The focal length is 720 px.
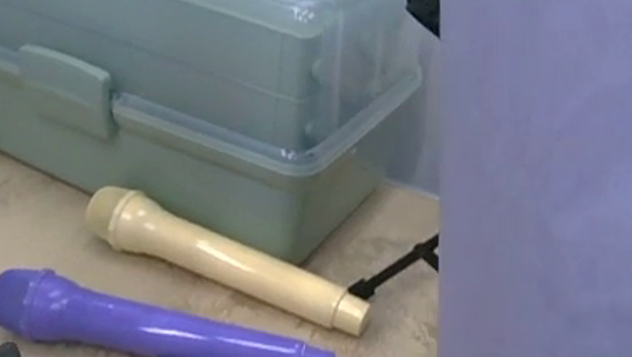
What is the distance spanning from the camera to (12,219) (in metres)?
0.59

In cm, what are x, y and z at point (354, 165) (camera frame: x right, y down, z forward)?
(2.9, -0.9, 57.9)

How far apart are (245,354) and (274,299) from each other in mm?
66

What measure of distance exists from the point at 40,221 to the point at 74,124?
0.300ft

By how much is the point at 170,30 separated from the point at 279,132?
4.10 inches

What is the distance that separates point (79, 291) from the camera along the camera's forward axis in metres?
0.47

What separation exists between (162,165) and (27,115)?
0.491 feet

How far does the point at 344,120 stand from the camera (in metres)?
0.53

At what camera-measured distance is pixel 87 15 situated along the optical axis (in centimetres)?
53.5

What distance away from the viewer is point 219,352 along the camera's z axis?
456 millimetres

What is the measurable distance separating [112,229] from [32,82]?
136 mm

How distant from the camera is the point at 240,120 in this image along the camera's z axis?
0.51 m

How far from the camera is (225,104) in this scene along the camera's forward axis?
50.3 centimetres

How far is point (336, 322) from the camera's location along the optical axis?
0.50 m

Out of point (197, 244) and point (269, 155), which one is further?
point (197, 244)

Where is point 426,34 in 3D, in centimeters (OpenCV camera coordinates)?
(9.6, -12.7, 66.3)

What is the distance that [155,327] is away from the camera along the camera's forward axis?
0.46m

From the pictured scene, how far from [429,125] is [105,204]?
1.044 ft

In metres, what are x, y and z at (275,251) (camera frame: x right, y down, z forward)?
(-0.031, 0.055, 0.541)
